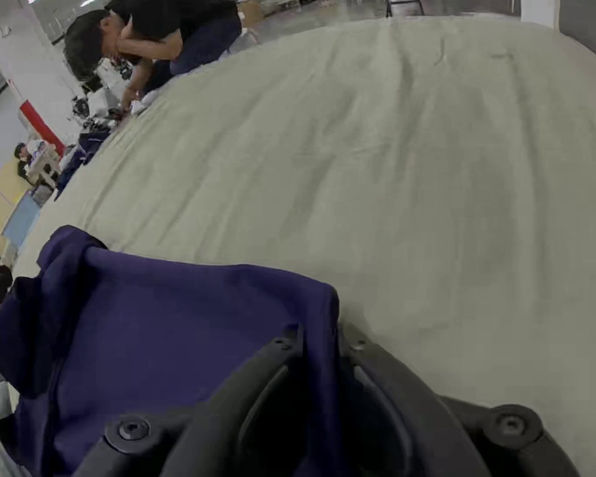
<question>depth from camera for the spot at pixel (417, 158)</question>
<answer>16.1 cm</answer>
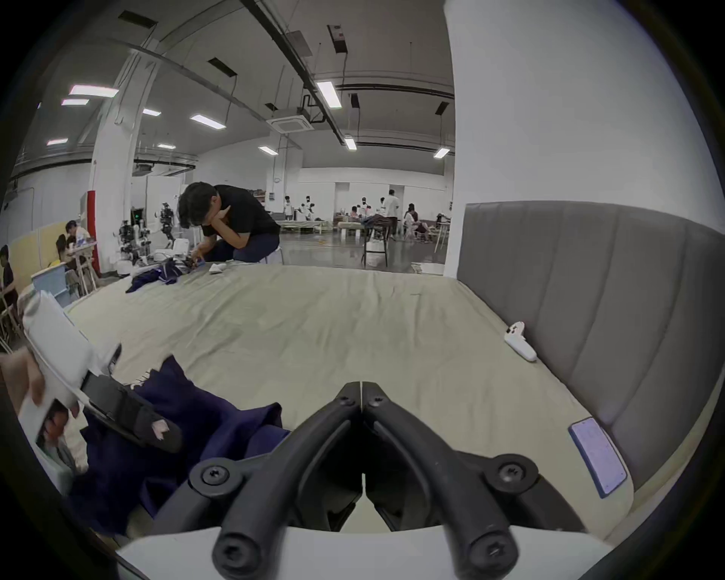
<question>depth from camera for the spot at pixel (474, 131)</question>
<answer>75.0 cm</answer>
